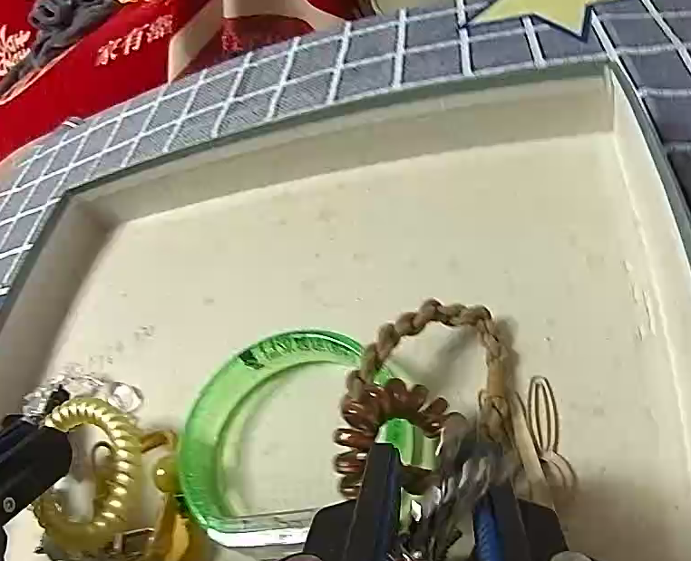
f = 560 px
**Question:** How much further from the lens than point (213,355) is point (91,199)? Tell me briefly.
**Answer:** Subtracting the depth of point (213,355) from that of point (91,199) gives 0.083 meters.

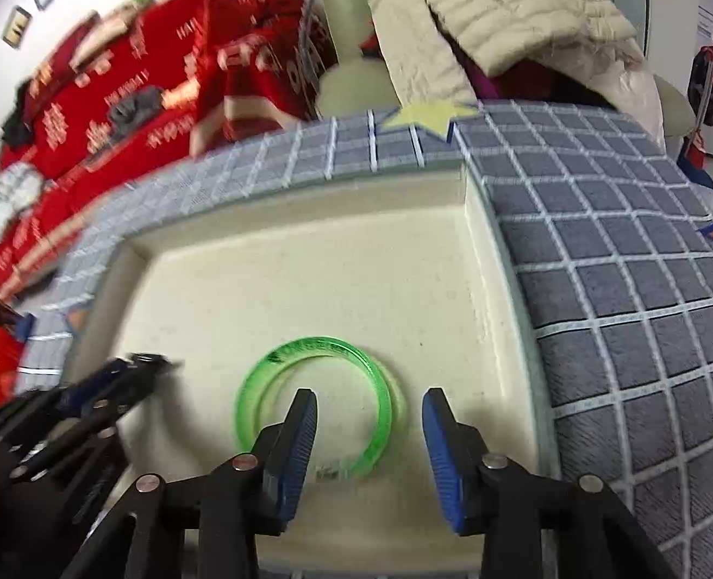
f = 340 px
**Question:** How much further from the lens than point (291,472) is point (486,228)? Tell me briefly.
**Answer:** Subtracting the depth of point (291,472) from that of point (486,228) gives 0.090 meters.

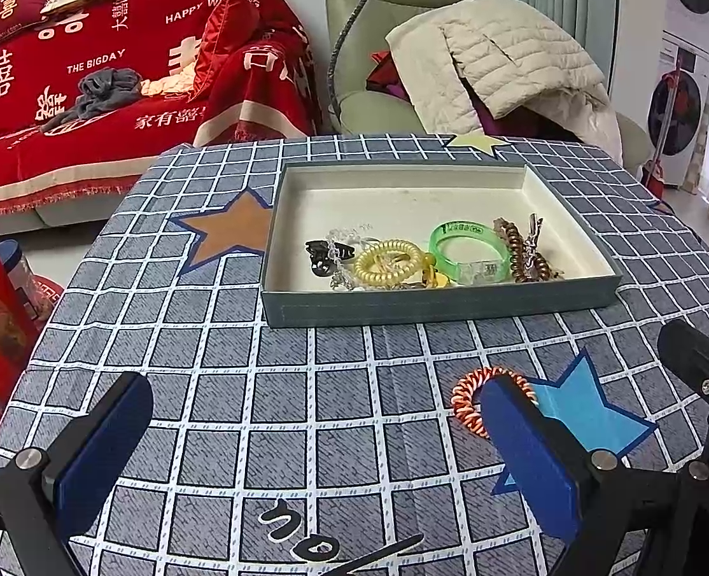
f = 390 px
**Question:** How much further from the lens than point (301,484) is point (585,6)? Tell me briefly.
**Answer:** Subtracting the depth of point (301,484) from that of point (585,6) gives 0.750 meters.

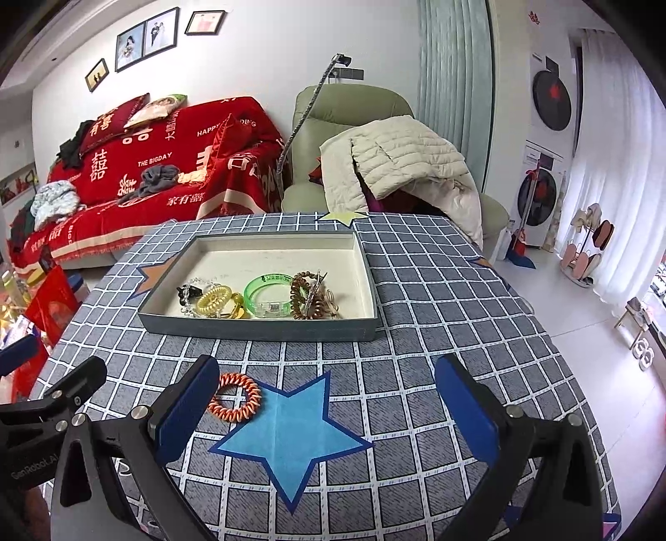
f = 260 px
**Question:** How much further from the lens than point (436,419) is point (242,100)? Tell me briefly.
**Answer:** Subtracting the depth of point (436,419) from that of point (242,100) gives 1.120 meters.

